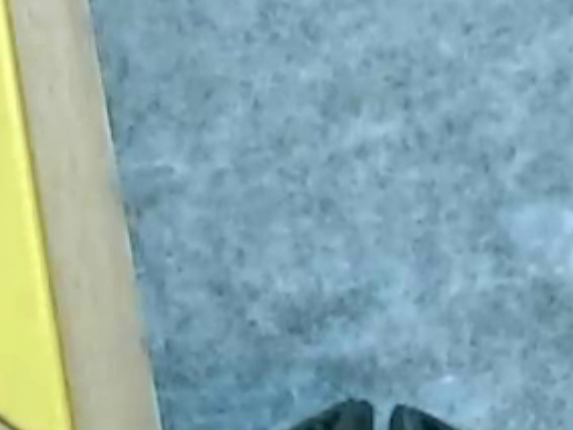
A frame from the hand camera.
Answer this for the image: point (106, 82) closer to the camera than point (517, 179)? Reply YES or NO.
NO
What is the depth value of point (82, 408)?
5.5 inches
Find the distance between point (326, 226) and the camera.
5.7 inches
